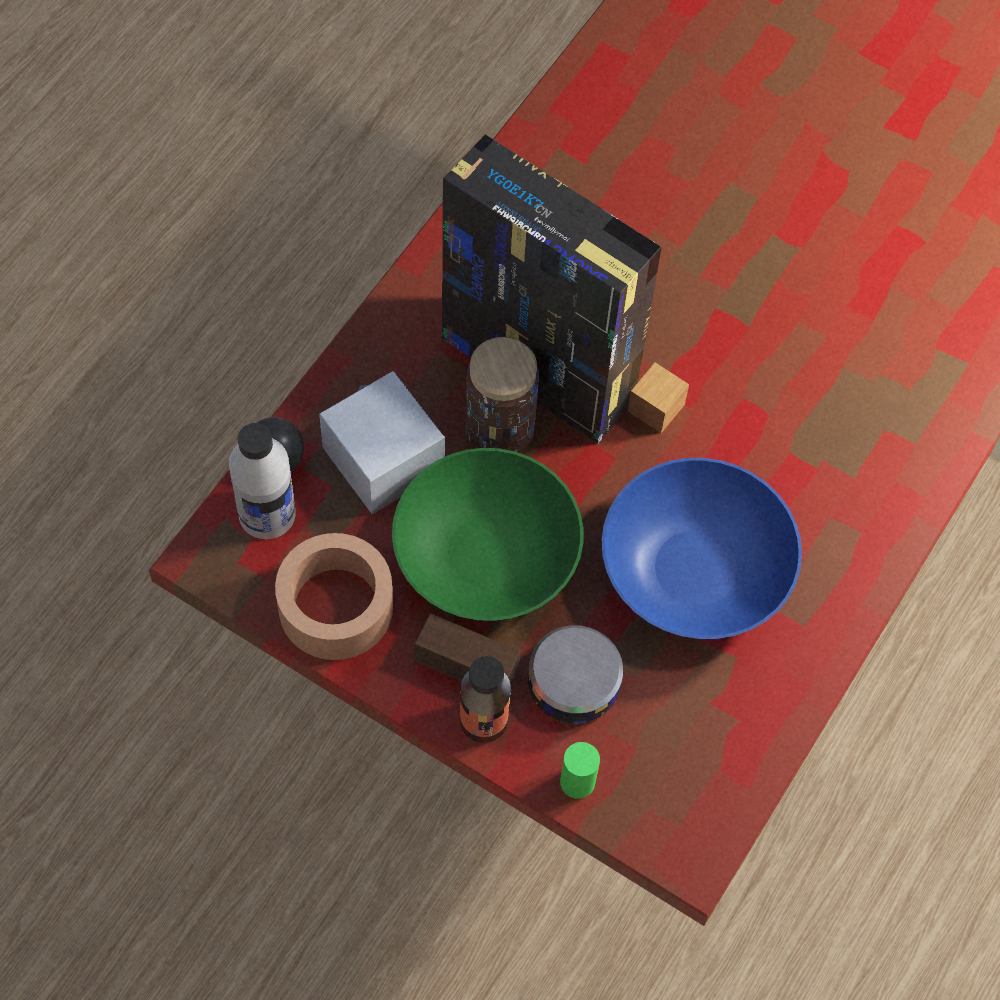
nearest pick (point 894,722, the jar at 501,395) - The jar at 501,395.
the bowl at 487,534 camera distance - 1.94 m.
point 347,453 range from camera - 1.91 m.
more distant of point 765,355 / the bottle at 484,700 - Point 765,355.
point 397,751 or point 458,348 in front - Point 458,348.
